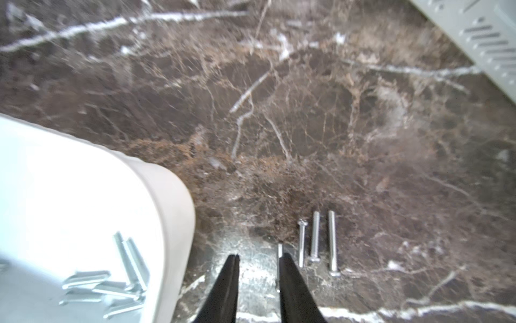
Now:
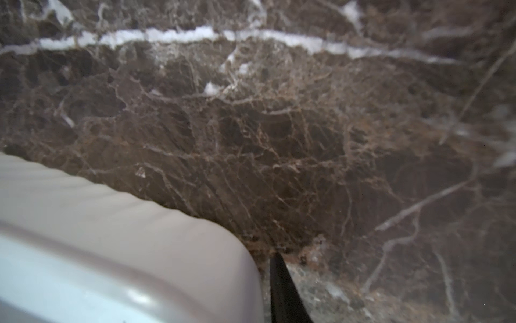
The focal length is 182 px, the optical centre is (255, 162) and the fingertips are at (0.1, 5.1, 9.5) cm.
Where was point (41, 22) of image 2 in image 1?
[23, 31]
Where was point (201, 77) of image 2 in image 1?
[119, 44]
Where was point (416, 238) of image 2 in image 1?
[254, 111]
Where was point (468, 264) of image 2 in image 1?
[286, 120]
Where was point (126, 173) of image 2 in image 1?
[72, 113]
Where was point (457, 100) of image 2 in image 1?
[252, 30]
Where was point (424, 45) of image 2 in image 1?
[230, 8]
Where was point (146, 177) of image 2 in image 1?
[85, 113]
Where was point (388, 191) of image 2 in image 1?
[231, 86]
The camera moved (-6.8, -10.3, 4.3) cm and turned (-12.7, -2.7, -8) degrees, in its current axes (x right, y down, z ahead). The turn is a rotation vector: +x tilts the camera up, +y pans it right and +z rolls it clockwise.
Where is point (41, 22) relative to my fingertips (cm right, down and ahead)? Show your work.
Match in image 1: (23, 31)
Lens distortion: small, but non-square pixels can throw off triangulation
Depth ≈ 10.2 cm
Right of the camera ≈ -12.1 cm
Down from the camera ≈ -7.3 cm
From the fingertips = (right, down, depth) − fingertips = (-12.1, -7.3, 10.2) − (0.1, 5.1, 9.5) = (-12.2, -12.4, 0.7) cm
Between the fingers? no
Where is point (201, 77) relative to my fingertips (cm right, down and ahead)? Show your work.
Match in image 1: (119, 44)
Lens distortion: small, but non-square pixels can throw off triangulation
Depth ≈ 9.4 cm
Right of the camera ≈ -2.8 cm
Down from the camera ≈ -4.1 cm
From the fingertips = (right, down, depth) − fingertips = (-2.8, -4.1, 9.4) − (0.1, 5.1, 9.5) = (-2.9, -9.2, -0.1) cm
Between the fingers? no
